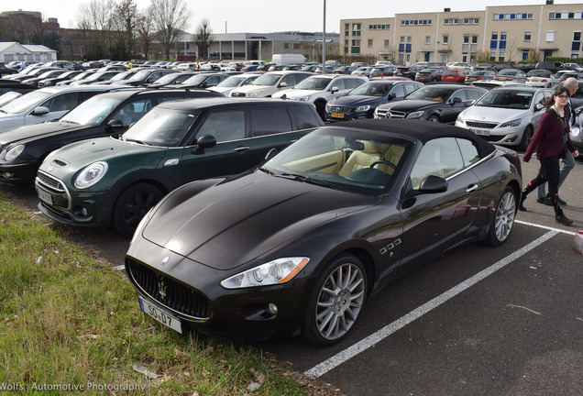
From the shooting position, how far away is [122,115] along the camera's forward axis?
8180mm

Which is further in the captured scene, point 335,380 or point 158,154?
point 158,154

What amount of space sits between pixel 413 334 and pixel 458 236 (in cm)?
150

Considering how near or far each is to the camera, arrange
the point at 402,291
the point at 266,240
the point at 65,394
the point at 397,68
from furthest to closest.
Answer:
the point at 397,68 > the point at 402,291 > the point at 266,240 > the point at 65,394

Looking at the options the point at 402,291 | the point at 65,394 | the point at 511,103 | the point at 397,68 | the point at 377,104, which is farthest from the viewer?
the point at 397,68

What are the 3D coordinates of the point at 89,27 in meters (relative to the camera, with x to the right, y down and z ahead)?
(-31.42, -26.58, 75.56)

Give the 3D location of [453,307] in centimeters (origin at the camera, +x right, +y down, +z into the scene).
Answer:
(145, 99, 437)

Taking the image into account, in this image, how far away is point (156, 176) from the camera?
617 cm

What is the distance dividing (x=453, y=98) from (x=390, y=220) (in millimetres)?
12540

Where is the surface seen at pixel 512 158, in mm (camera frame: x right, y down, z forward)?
(2747, -495, 6031)

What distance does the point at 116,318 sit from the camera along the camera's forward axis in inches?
155

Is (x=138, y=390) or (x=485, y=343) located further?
(x=485, y=343)

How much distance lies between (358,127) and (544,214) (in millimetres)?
3913

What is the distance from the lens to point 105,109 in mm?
8336

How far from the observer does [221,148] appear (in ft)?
22.3

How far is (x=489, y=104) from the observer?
13.5m

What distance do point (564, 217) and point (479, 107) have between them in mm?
7304

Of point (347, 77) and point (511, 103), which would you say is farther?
point (347, 77)

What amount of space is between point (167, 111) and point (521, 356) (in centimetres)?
540

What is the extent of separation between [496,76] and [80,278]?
34.0 metres

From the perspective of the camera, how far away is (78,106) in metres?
9.00

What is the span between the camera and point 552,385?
3.26m

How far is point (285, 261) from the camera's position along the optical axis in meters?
3.33
